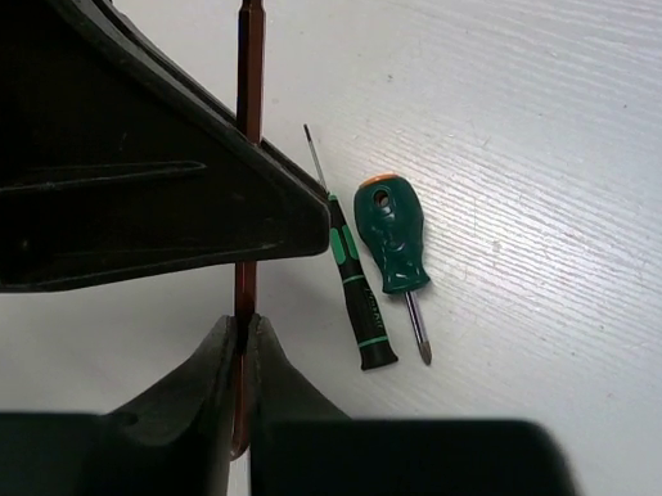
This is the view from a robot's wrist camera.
Q1. Is the stubby green screwdriver @ (387, 204) located up or down from the thin green-and-black screwdriver @ (361, 303), as seen in the picture?
A1. Up.

Q2. As seen in the picture, which way should the gripper move horizontally to make room between itself and the thin green-and-black screwdriver @ (361, 303)?
A2. Left.

Q3. If the camera-carrying gripper advances 60 mm, do the fingertips travel past the point even with the thin green-and-black screwdriver @ (361, 303)? Yes or no?
A3. No.

Q4. Which way — left or right — should the gripper slide to line up with the stubby green screwdriver @ (387, 204)?
A4. Right.

